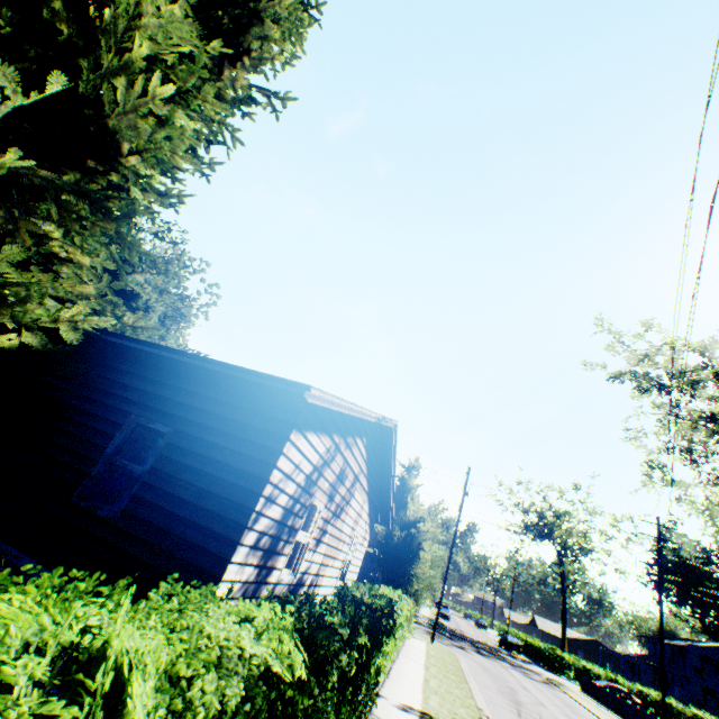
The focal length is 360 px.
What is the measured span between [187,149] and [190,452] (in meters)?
8.80

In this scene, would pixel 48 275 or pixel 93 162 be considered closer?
pixel 48 275

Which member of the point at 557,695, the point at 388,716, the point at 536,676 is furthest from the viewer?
the point at 536,676

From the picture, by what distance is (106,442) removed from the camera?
640cm

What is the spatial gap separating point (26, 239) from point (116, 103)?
3.79 metres

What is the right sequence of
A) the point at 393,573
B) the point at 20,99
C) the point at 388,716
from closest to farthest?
1. the point at 20,99
2. the point at 388,716
3. the point at 393,573

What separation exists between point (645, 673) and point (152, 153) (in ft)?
288

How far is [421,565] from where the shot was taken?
17594mm

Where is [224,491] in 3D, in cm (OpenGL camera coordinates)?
(-209, -204, -556)

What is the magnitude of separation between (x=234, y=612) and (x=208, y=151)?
11.7 m

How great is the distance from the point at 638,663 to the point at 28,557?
87.2 metres

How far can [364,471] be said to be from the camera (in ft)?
36.3

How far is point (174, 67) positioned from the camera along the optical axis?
7520mm

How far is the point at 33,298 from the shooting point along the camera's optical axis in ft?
16.2

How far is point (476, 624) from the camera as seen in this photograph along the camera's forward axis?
7406 cm

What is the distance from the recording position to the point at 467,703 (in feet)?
40.5

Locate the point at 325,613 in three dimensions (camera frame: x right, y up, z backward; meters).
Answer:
(-0.44, -3.24, -4.57)

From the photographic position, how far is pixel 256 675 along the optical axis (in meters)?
2.96

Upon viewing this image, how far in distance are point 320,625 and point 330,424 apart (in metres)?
3.58

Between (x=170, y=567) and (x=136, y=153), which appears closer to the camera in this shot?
(x=170, y=567)

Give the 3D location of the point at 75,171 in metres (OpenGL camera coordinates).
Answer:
(-5.36, 3.55, -6.79)

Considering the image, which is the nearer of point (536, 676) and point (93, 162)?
point (93, 162)

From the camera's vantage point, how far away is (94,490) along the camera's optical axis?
45.1 ft
